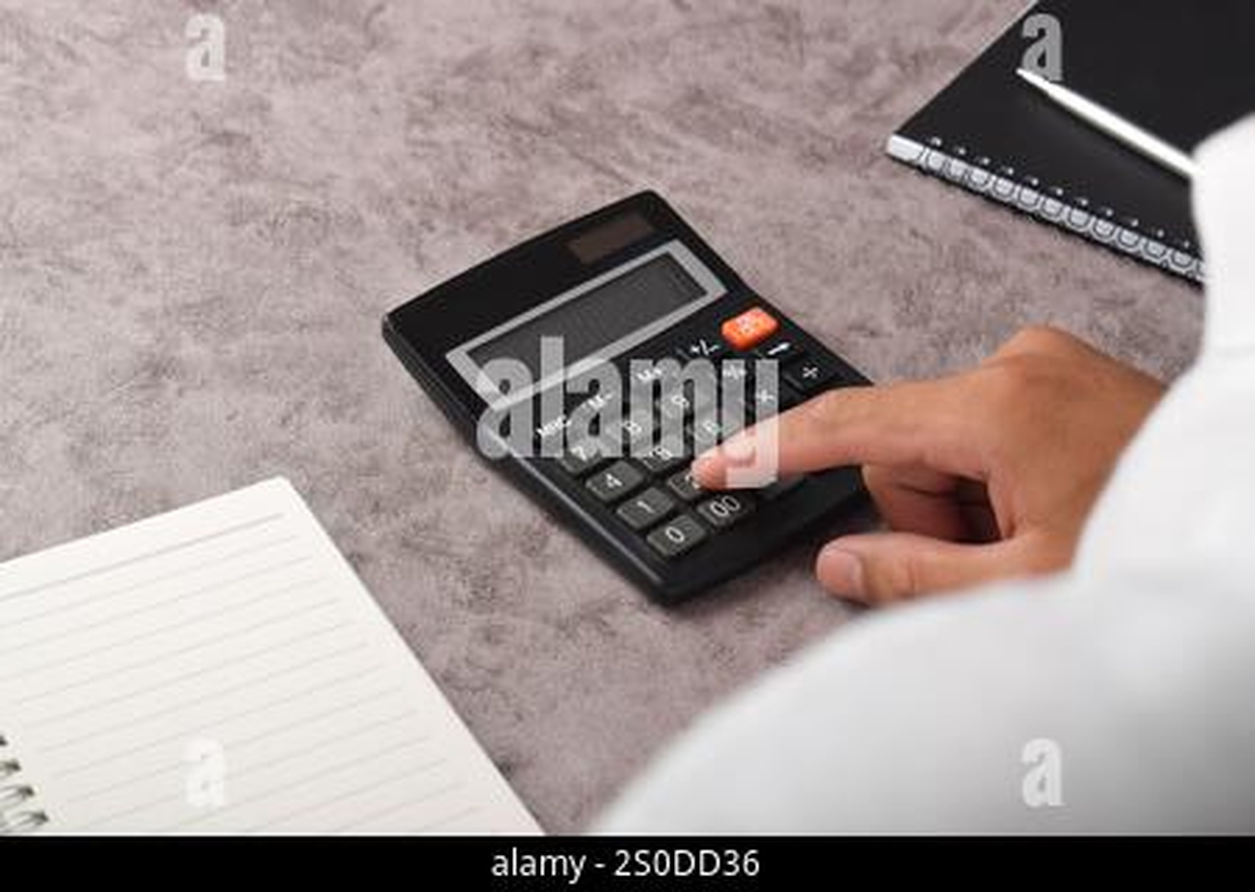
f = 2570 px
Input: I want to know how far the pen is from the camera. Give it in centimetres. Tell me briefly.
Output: Looks like 88.5 centimeters.
